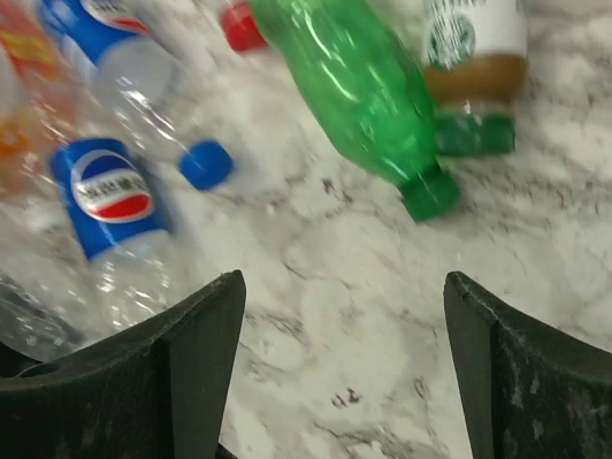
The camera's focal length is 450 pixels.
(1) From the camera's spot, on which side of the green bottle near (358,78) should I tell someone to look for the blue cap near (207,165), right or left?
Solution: Left.
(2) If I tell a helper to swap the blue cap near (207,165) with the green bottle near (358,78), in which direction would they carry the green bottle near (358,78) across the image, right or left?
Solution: Left.
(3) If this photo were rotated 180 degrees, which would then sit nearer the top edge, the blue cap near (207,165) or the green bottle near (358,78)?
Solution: The blue cap.
